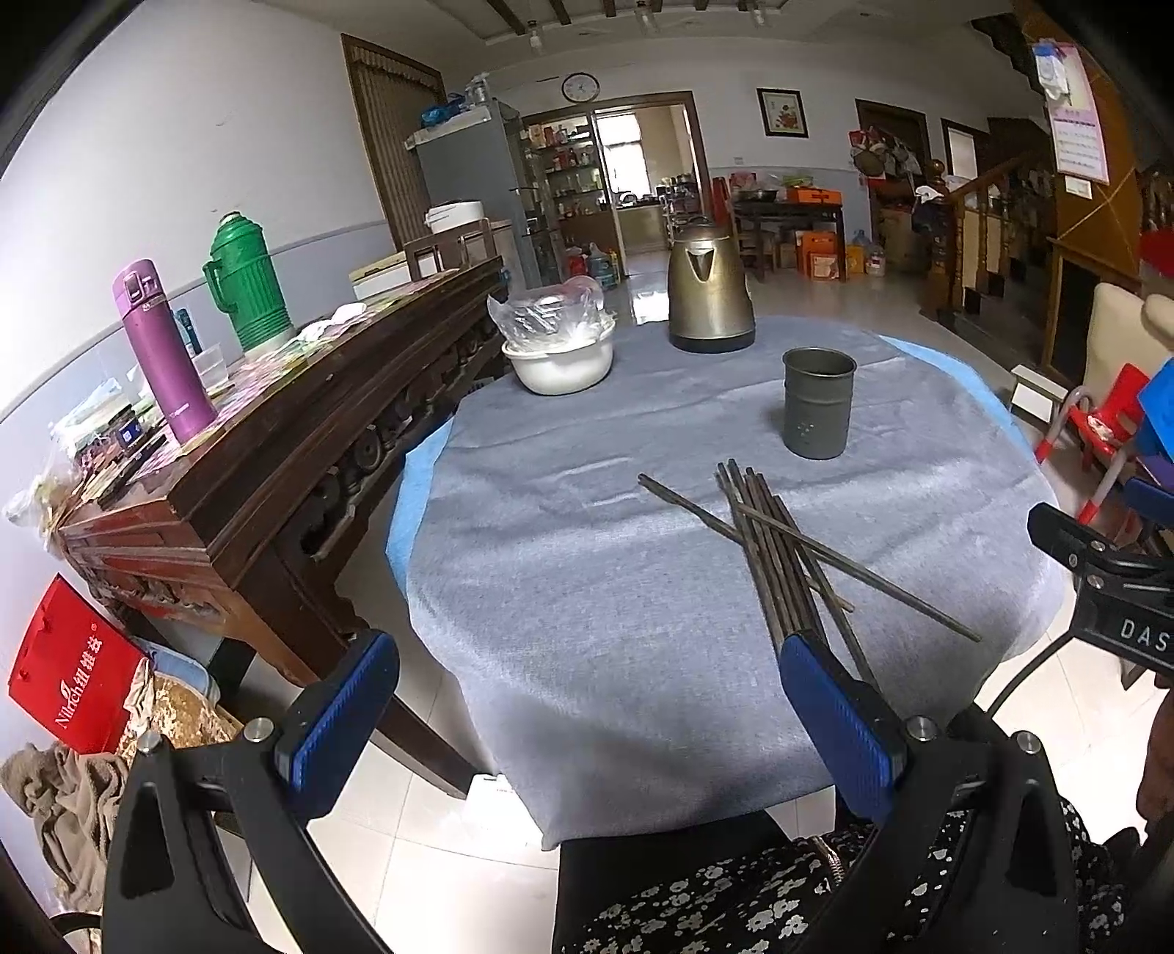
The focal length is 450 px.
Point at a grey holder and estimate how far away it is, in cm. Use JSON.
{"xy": [817, 385], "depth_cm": 38.0}
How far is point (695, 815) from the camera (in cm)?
21.9
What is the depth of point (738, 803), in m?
0.213
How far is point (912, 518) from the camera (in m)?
0.322
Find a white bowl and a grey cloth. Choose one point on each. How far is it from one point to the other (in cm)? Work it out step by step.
White bowl: at (569, 372), depth ≈ 63.8 cm
Grey cloth: at (601, 630), depth ≈ 31.5 cm
Offset across the image ≈ 28.4 cm
Depth offset = 63.8 − 31.5 = 32.3 cm
Total distance = √(offset across the image² + depth offset²) = √(28.4² + 32.3²) = 43.0 cm
